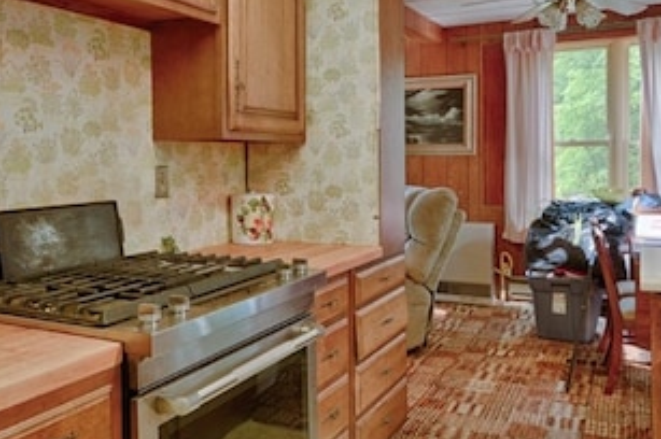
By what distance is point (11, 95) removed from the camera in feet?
5.88

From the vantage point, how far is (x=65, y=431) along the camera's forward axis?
49.6 inches

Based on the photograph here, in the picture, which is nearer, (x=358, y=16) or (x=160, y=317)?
(x=160, y=317)

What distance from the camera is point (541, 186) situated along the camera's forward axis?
5581 millimetres

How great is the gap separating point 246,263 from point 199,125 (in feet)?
1.75

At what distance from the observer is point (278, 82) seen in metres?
2.52

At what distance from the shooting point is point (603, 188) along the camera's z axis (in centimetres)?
559

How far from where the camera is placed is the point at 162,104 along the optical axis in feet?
7.52

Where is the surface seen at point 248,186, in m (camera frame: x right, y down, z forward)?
(-0.37, -0.16, 2.89)

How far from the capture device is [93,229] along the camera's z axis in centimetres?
206

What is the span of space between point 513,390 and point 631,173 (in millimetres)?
2739

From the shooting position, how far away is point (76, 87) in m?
2.00

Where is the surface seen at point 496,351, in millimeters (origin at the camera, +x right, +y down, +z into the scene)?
(1016, 795, 4219)

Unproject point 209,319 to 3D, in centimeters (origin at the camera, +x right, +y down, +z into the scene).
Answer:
(-28, 23, 155)

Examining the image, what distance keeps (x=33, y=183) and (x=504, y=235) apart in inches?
180

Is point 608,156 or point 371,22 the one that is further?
point 608,156

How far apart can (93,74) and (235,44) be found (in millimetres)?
498

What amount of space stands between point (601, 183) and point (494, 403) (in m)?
2.93

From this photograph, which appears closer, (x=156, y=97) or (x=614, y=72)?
(x=156, y=97)

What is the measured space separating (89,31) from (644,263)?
6.30 feet

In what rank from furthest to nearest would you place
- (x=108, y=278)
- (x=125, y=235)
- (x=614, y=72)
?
(x=614, y=72)
(x=125, y=235)
(x=108, y=278)

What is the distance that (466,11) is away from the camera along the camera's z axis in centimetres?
525

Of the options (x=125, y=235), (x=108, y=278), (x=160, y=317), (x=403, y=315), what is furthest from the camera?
(x=403, y=315)
